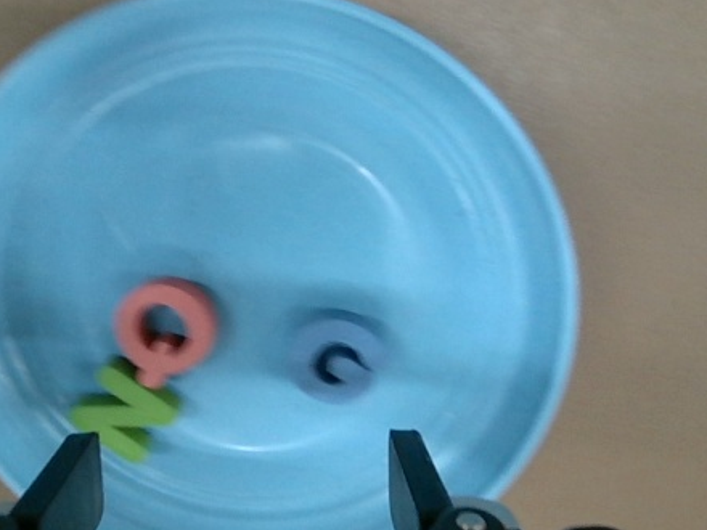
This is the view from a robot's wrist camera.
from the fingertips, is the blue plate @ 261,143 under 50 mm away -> No.
